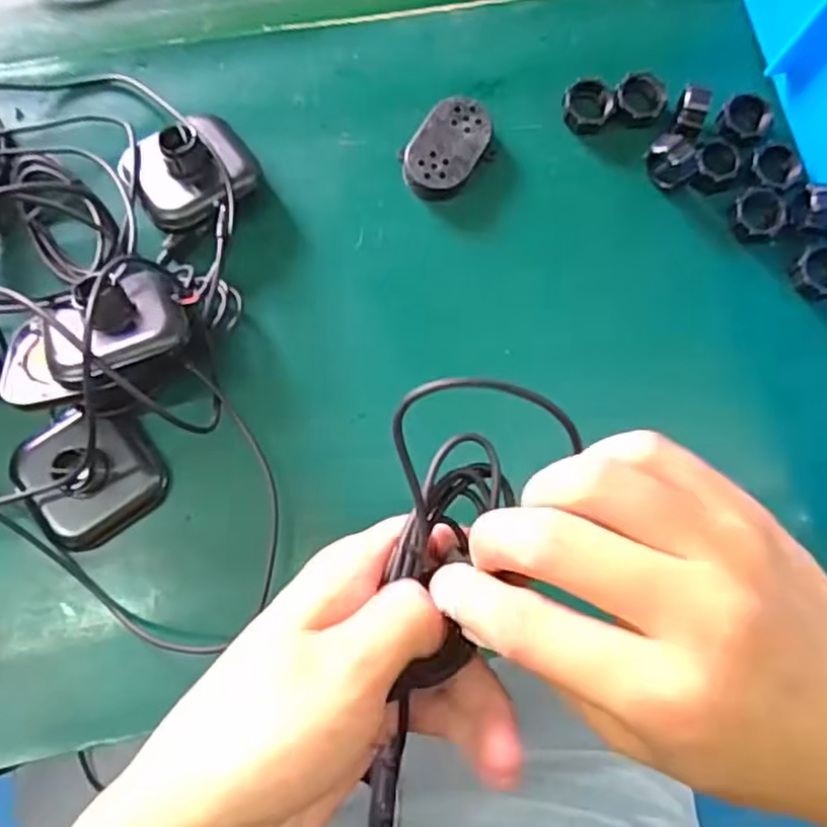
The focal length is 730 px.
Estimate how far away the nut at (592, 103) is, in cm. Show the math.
Edges: (588, 78), (588, 134)
True size ≈ 3.0 cm
Size in the image = 134 − 78 = 56 px
Distance from the camera = focal length × true size ÷ size in the image = 730 × 3.0 ÷ 56 = 39.1 cm
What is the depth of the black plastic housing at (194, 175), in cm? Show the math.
Edges: (143, 207), (242, 139)
True size ≈ 5.9 cm
Size in the image = √((242 − 143)² + (207 − 139)²) = 120 px
Distance from the camera = focal length × true size ÷ size in the image = 730 × 5.9 ÷ 120 = 35.9 cm
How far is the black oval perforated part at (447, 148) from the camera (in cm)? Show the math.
Edges: (480, 103), (414, 193)
True size ≈ 5.8 cm
Size in the image = √((480 − 414)² + (193 − 103)²) = 112 px
Distance from the camera = focal length × true size ÷ size in the image = 730 × 5.8 ÷ 112 = 37.8 cm
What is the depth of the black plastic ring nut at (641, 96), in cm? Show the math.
Edges: (641, 72), (641, 127)
True size ≈ 2.9 cm
Size in the image = 127 − 72 = 55 px
Distance from the camera = focal length × true size ÷ size in the image = 730 × 2.9 ÷ 55 = 38.5 cm
